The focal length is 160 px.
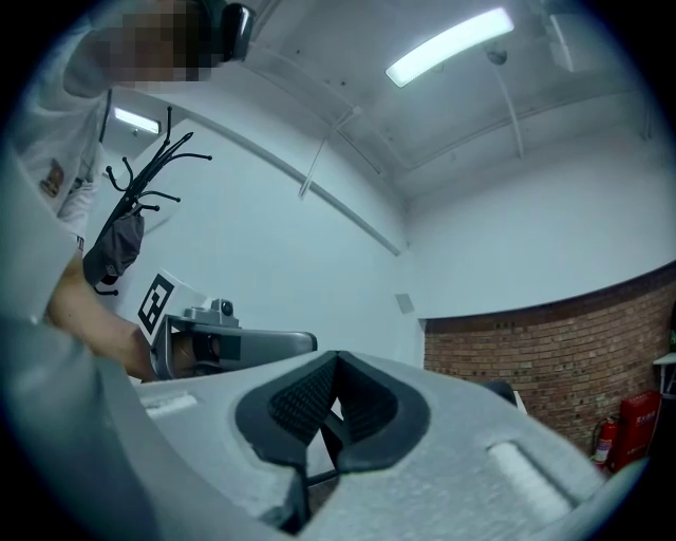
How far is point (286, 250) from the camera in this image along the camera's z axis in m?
0.999

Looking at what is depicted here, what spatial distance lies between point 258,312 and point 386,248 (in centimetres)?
146.2

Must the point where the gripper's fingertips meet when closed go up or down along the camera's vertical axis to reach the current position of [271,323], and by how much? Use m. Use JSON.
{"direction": "down", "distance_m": 0.251}

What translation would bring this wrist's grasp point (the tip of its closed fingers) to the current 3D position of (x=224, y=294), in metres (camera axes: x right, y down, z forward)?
(-0.579, 0.071, 0.608)

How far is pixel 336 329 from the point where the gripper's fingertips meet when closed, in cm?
107.5

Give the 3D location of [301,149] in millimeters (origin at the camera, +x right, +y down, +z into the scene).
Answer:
(-333, -1080, 1215)

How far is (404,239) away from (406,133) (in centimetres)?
143.0

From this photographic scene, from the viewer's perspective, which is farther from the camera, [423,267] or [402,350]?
[423,267]

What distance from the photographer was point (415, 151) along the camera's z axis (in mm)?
1797

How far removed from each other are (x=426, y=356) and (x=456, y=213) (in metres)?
1.724

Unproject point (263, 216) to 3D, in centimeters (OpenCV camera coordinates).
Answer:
(-48.0, -34.5, 93.7)

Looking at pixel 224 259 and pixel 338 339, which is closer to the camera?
pixel 224 259

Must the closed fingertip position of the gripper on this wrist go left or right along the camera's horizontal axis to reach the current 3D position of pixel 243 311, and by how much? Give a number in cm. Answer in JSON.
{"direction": "left", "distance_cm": 49.5}

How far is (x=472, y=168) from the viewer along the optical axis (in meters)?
1.566

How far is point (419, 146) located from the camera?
67.52 inches

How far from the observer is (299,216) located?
111.5 cm

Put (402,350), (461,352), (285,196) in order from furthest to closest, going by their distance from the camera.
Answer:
(402,350) > (461,352) > (285,196)

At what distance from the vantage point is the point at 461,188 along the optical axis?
169.9cm

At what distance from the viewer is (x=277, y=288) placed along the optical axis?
90.5 cm

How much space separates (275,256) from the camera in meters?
0.940

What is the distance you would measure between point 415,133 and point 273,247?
224.7 cm

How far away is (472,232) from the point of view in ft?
4.750

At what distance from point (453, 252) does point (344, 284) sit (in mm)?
1319

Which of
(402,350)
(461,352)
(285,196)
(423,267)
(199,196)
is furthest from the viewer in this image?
(423,267)

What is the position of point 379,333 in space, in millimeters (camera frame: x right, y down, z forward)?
(382, 590, 1408)

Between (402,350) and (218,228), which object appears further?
(402,350)

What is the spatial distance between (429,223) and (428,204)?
357 mm
